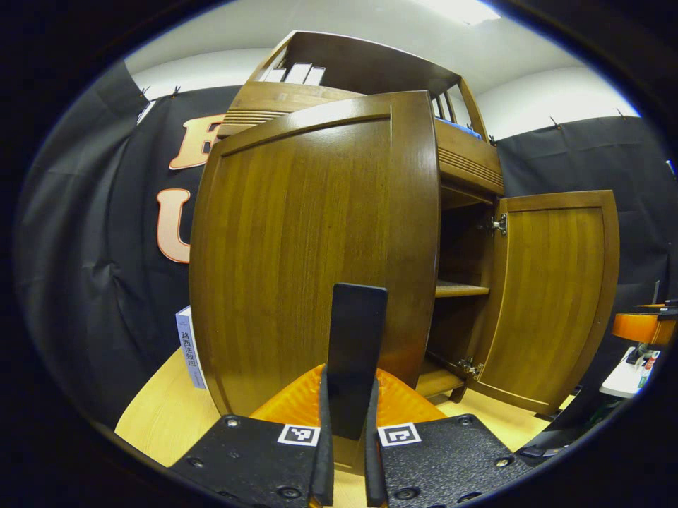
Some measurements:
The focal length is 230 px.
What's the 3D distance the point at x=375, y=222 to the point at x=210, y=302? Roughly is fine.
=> about 22 centimeters
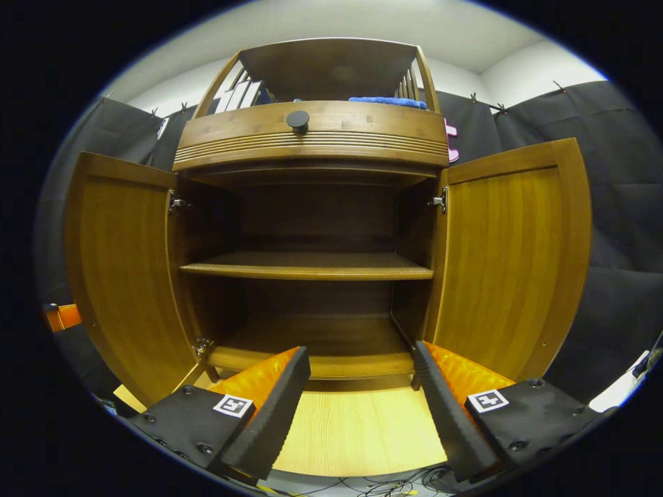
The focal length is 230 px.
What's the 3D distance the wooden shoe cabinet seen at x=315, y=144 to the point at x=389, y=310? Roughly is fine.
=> about 72 centimeters
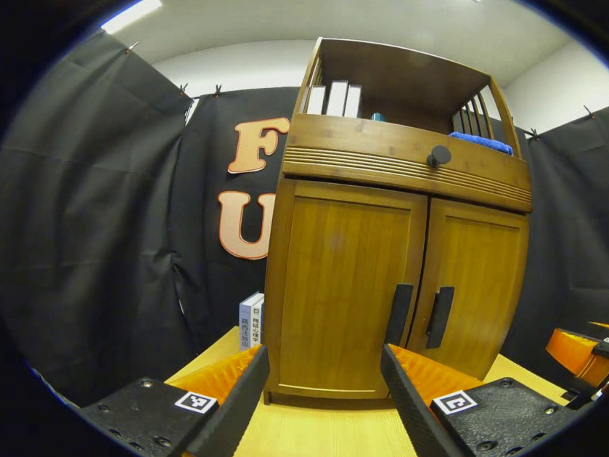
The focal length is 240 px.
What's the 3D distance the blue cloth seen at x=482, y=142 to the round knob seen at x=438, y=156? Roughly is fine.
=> about 21 centimeters
